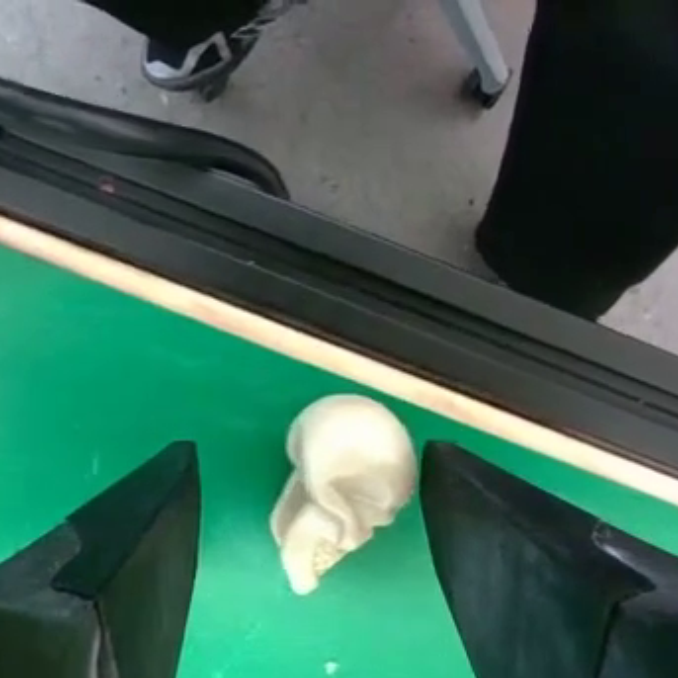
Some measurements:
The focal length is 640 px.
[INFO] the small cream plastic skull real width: 0.027 meters
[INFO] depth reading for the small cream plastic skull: 0.098 meters
